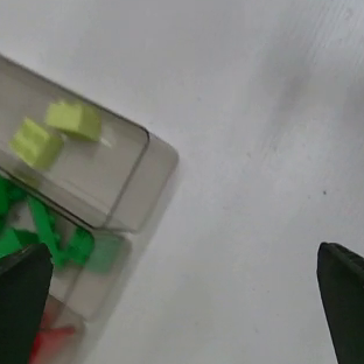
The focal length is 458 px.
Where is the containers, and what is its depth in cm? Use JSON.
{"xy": [139, 176], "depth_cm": 32.1}
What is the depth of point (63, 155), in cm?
39.7
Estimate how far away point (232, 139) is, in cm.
35.1
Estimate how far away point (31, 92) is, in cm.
41.5
